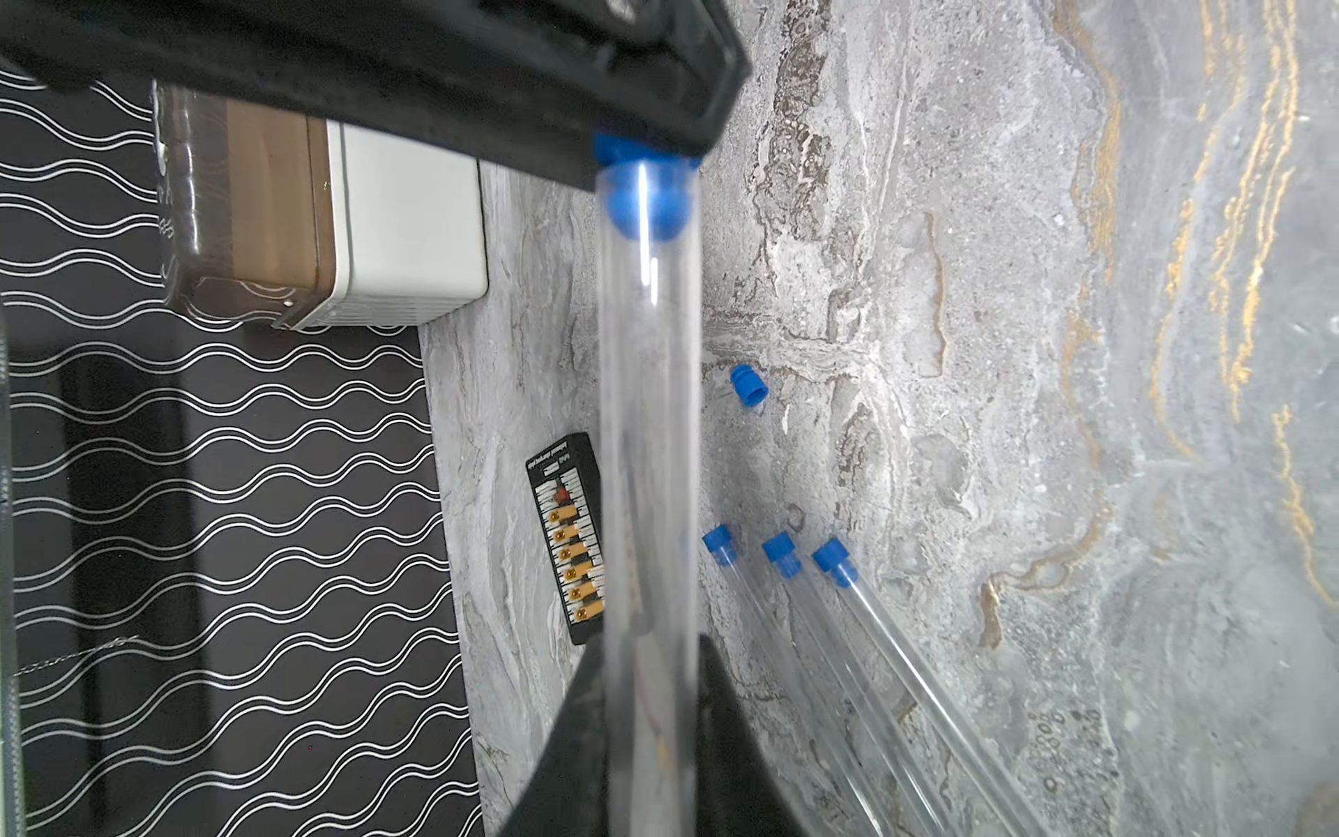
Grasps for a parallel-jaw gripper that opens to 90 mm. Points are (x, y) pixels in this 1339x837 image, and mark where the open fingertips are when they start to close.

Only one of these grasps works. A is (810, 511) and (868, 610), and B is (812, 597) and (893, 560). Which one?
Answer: B

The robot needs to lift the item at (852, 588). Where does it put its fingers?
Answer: [[823, 583], [871, 564]]

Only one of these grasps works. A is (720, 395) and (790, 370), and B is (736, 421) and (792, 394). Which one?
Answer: A

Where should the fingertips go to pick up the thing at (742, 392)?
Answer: [[727, 398], [781, 368]]

